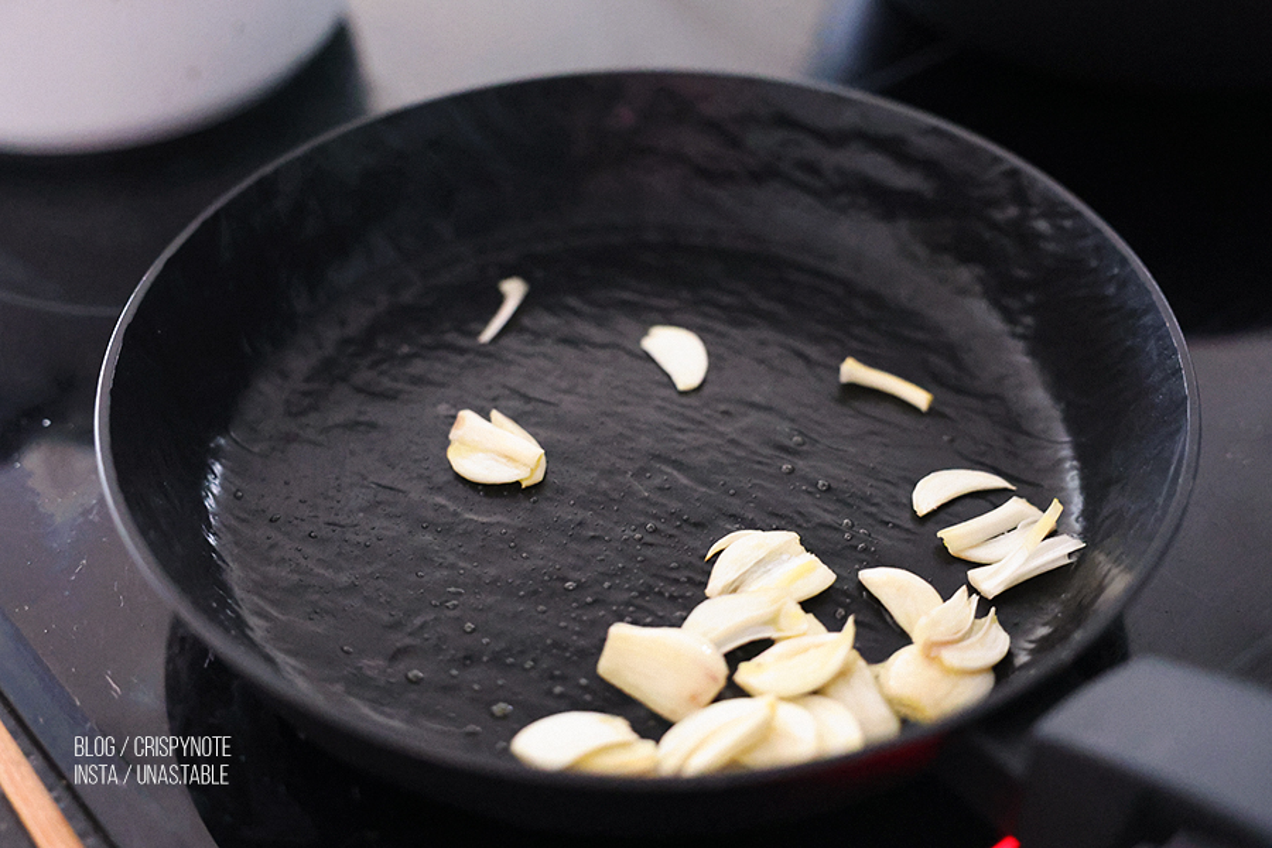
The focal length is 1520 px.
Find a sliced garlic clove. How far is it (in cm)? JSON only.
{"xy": [768, 567], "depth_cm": 37.6}
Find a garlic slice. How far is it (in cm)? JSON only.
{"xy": [568, 738], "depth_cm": 32.7}
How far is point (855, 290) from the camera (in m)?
0.462
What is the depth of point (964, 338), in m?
0.446
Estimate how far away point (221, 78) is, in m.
0.480
